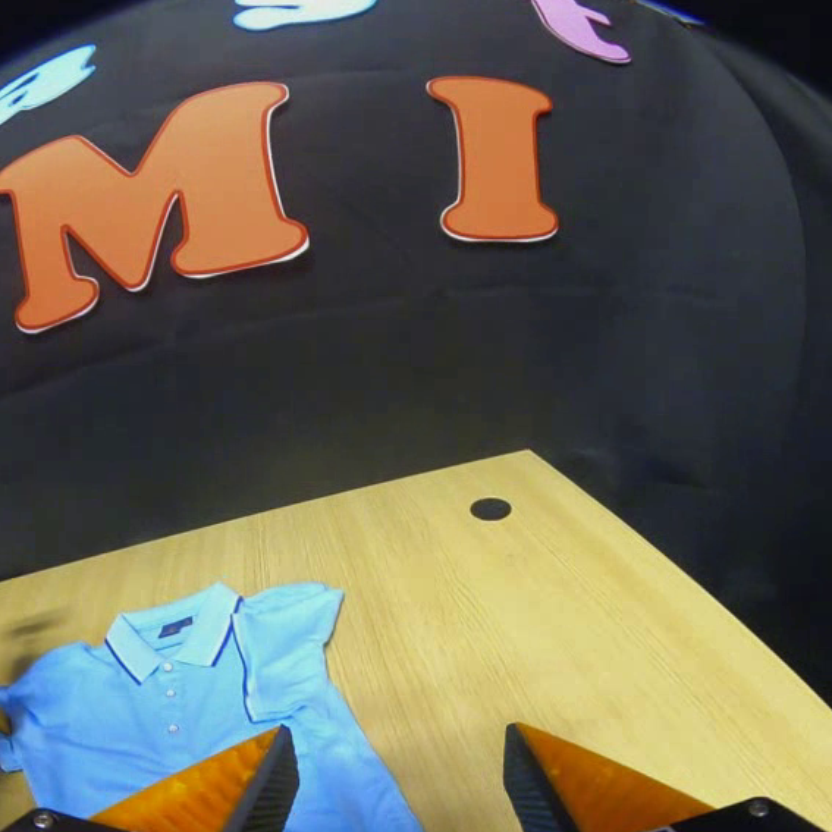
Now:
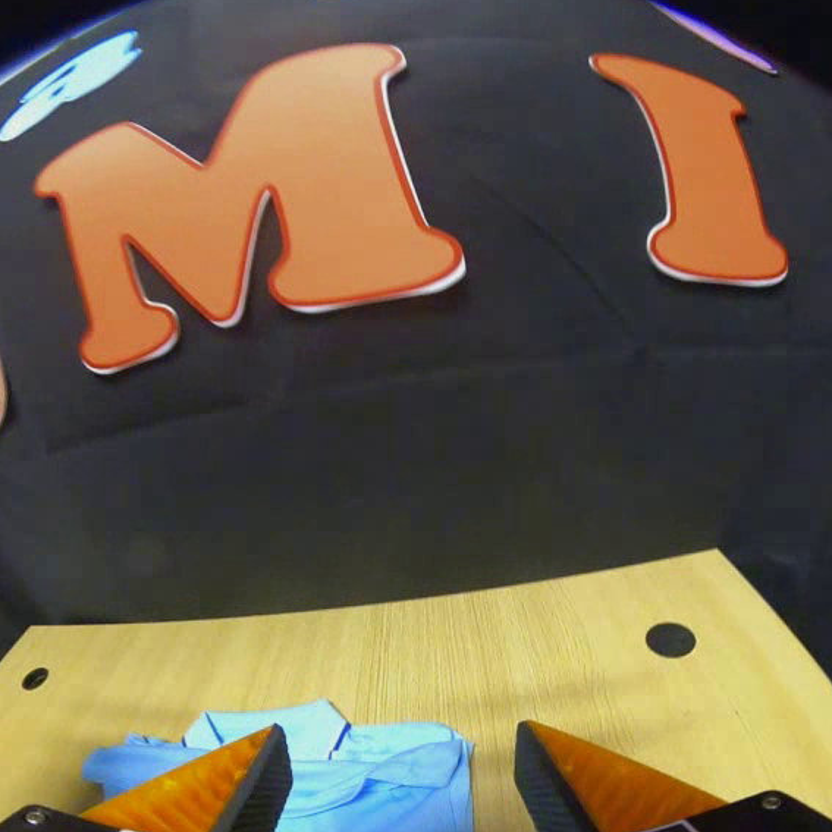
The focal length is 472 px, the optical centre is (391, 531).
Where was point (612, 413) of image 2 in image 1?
[420, 342]
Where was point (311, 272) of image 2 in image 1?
[202, 250]
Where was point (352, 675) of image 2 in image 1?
[239, 566]
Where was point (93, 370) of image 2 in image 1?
[24, 331]
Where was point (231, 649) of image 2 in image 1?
[135, 567]
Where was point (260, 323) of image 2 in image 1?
[161, 288]
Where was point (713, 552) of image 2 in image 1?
[527, 451]
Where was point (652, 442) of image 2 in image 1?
[454, 363]
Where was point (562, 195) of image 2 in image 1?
[383, 190]
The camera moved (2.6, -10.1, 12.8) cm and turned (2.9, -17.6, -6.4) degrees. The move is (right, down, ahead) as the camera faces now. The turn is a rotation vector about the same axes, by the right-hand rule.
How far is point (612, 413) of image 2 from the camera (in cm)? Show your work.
Match in image 1: (420, 342)
Lens distortion: too large to triangulate
Depth by eye ≈ 38.3 cm
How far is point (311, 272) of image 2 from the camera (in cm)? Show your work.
Match in image 1: (202, 250)
Lens distortion: too large to triangulate
Depth by eye ≈ 31.1 cm
